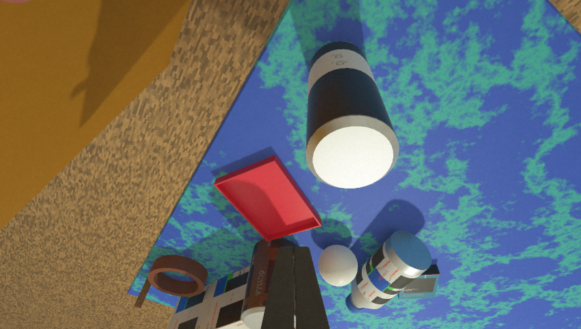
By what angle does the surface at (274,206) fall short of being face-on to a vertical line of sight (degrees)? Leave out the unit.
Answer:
0
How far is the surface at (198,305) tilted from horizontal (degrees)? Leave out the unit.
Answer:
90
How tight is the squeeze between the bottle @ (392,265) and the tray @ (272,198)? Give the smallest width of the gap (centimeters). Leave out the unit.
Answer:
9.0
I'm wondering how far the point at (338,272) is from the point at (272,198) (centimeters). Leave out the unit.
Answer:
13.6
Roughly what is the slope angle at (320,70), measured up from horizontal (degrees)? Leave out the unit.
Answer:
90
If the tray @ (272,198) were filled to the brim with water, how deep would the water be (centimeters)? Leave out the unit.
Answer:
0.9
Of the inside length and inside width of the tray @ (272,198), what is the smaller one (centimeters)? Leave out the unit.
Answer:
8.3
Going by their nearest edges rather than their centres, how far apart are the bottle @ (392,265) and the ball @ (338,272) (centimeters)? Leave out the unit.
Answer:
1.4
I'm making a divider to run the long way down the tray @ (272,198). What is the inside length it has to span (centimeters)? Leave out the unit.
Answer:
12.2
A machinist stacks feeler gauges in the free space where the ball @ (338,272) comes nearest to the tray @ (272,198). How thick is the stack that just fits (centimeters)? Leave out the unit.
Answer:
4.4
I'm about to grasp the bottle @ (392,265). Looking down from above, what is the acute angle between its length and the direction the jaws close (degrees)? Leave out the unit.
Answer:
71
